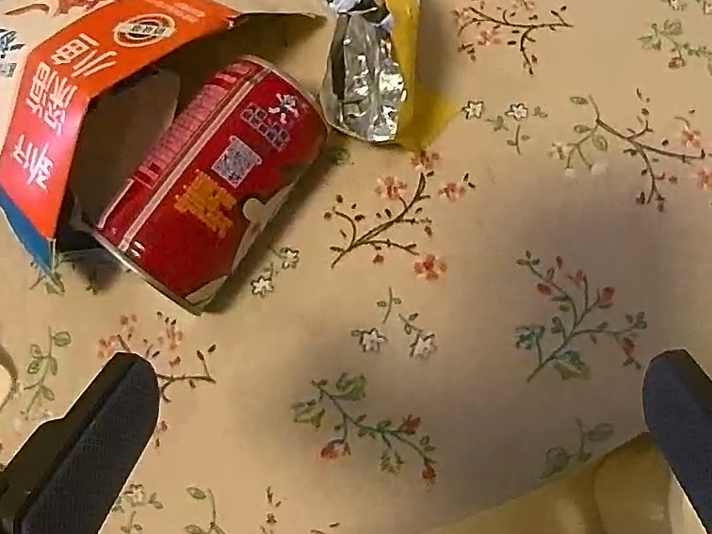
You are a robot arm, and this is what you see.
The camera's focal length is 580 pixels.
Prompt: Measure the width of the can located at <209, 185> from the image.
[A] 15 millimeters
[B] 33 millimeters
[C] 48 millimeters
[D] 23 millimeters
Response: [C] 48 millimeters

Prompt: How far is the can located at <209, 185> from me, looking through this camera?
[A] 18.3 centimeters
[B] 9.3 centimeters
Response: [A] 18.3 centimeters

